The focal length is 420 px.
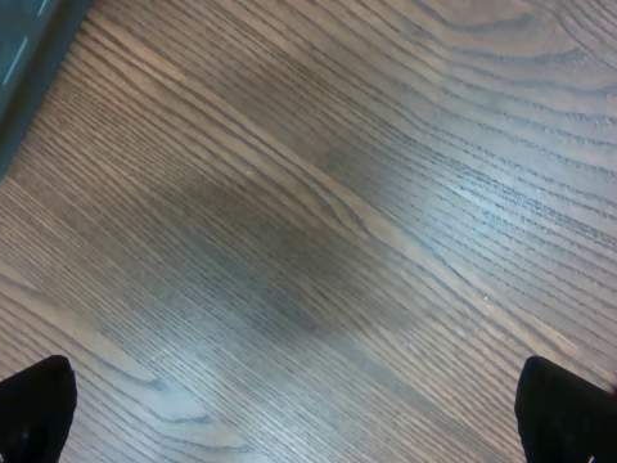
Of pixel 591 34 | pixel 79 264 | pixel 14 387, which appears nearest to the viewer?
pixel 14 387

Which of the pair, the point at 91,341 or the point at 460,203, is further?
the point at 91,341

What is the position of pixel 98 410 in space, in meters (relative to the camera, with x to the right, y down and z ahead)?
(-0.138, 0.117, 0.265)

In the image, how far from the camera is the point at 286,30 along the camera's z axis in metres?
0.23

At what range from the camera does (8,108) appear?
0.21 m

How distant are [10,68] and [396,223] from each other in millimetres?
210

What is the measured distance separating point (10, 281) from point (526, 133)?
320 millimetres

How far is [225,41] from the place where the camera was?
230 mm

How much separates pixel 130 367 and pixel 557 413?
0.24m

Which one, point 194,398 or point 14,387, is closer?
point 14,387

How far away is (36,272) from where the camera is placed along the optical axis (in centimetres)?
25.7

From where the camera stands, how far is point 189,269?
9.74 inches

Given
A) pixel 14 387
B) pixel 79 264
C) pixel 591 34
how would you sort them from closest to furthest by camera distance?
pixel 14 387 < pixel 591 34 < pixel 79 264

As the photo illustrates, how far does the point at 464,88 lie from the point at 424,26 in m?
0.04

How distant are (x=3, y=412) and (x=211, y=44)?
0.694 feet

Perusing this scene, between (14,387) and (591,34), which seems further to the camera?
(591,34)

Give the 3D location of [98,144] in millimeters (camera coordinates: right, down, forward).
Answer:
(-126, -52, 243)

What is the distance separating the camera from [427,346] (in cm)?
24.0

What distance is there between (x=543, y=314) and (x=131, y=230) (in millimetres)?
240

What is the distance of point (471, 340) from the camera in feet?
0.78

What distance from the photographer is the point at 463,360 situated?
239mm

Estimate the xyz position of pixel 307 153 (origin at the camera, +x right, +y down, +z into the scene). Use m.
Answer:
(-0.001, -0.043, 0.233)

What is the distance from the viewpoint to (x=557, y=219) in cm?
22.6
